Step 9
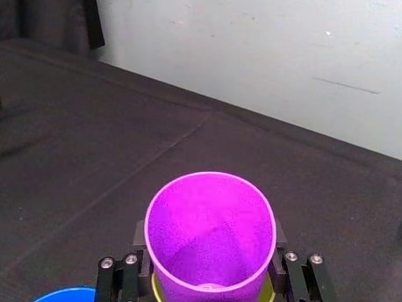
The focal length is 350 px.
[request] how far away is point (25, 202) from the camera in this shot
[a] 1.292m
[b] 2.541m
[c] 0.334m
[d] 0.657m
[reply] c
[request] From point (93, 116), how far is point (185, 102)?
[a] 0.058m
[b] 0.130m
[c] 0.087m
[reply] b
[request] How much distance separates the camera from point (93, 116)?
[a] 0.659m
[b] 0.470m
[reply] b
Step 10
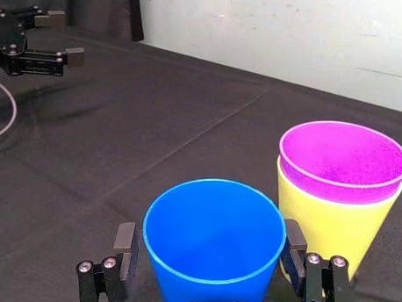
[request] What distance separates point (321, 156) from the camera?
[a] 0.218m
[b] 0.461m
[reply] a
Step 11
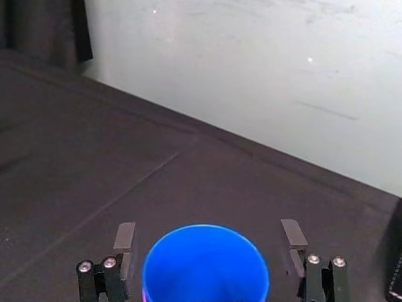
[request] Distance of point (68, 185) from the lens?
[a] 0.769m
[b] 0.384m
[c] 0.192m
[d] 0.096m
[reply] b
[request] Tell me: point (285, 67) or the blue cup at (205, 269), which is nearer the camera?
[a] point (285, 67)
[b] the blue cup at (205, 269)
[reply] b
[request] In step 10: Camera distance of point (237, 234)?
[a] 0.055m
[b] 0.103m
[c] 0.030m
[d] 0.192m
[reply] d
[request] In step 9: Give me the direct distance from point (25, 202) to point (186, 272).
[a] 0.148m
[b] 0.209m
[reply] b
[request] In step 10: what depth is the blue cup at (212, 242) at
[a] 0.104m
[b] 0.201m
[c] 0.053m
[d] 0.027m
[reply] b
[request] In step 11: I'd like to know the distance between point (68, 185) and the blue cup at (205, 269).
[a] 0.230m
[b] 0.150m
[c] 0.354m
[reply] a
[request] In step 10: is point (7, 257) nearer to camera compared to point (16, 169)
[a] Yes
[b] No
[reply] a
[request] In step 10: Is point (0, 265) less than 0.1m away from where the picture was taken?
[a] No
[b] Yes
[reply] a
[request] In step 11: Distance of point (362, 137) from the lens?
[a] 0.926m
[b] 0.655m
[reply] b
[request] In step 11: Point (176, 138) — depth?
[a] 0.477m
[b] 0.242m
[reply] a
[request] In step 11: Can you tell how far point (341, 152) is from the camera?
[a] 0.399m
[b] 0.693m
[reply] b
